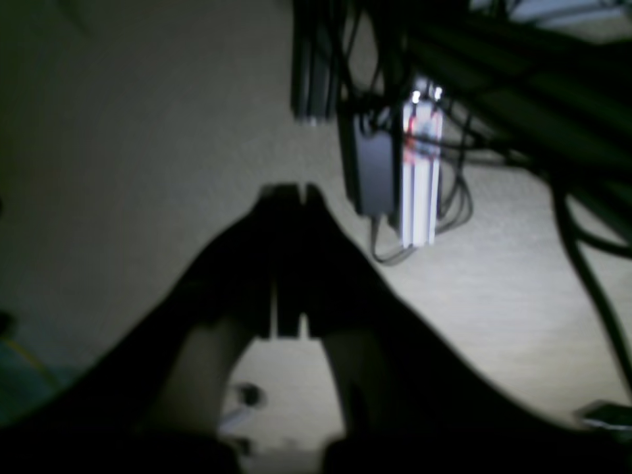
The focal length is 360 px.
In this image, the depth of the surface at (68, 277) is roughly 79.0 centimetres.
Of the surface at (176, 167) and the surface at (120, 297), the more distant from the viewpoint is the surface at (120, 297).
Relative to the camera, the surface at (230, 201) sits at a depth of 68.6 centimetres.
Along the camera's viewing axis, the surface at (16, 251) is 73.8 centimetres out.
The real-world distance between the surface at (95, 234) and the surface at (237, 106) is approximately 41.6 centimetres.
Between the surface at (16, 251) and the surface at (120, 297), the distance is 23.9 centimetres.
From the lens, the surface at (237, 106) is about 58.6 centimetres away.
